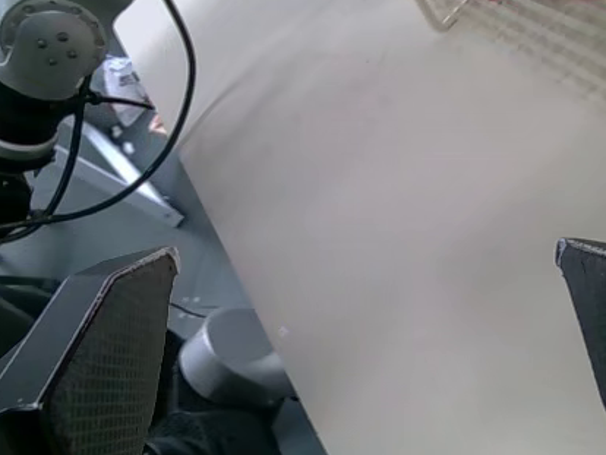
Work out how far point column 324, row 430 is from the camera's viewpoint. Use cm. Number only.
25.0
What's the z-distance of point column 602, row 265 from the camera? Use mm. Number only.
87
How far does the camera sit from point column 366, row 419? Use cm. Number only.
24.0
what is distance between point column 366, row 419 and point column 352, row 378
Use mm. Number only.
20
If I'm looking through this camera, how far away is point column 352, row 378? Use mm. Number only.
253
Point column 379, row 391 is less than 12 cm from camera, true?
No
